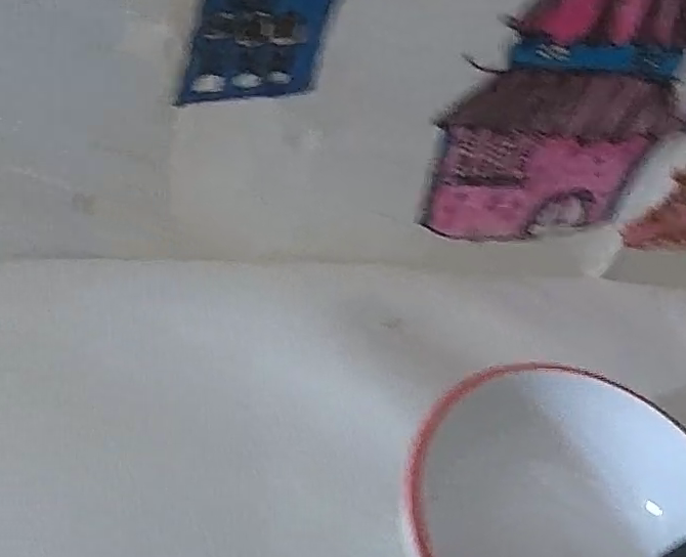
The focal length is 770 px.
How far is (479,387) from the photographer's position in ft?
0.549

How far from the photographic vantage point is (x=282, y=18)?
18.8cm

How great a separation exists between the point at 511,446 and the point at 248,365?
7.5 cm

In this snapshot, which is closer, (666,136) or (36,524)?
(36,524)

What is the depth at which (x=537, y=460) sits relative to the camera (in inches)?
6.97

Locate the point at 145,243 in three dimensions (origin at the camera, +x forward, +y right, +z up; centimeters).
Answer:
(22.4, -5.9, 1.2)

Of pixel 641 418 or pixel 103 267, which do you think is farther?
pixel 103 267

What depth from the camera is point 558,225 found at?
263mm

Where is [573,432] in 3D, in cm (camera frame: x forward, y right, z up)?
(17.9, 5.6, -3.7)

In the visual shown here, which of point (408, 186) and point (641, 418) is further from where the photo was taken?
point (408, 186)

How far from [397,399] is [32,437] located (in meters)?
0.099

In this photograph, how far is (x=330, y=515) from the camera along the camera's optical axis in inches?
7.09

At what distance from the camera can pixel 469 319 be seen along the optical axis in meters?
0.243

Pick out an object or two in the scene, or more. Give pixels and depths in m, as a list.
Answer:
- white table cover [123, 437]: 0.182 m

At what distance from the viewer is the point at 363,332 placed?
0.742ft

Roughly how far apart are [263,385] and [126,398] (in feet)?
0.122

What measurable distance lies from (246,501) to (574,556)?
80 mm

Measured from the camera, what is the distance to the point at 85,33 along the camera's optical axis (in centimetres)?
17.8
